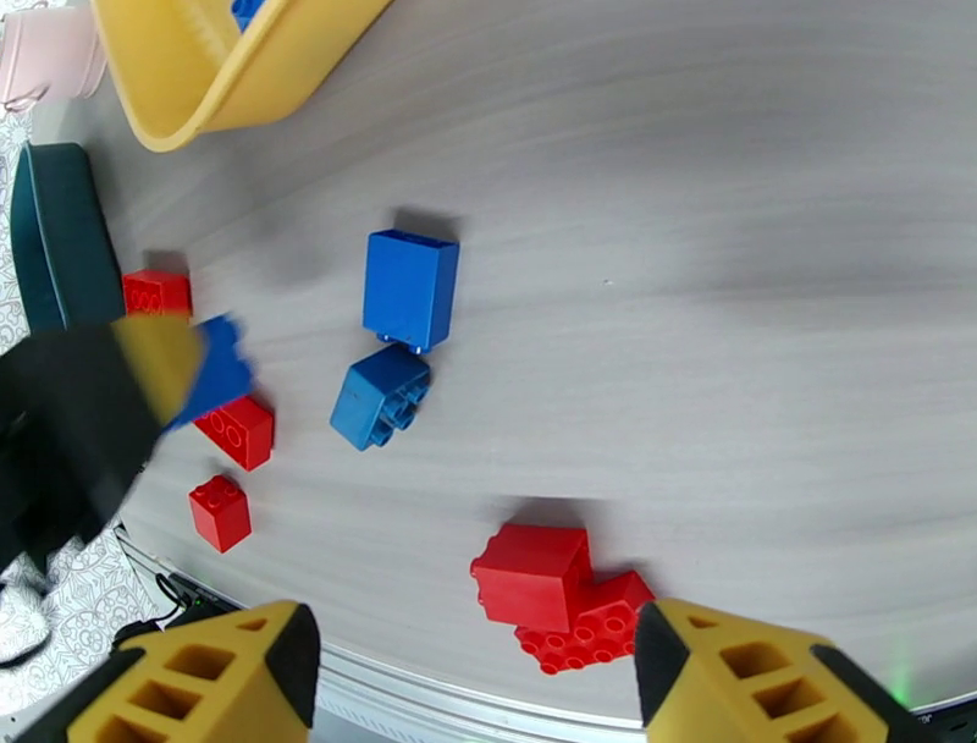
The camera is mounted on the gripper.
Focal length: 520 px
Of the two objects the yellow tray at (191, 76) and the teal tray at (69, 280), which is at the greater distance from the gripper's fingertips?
the teal tray

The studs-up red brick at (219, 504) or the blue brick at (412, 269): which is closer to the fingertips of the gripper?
the blue brick

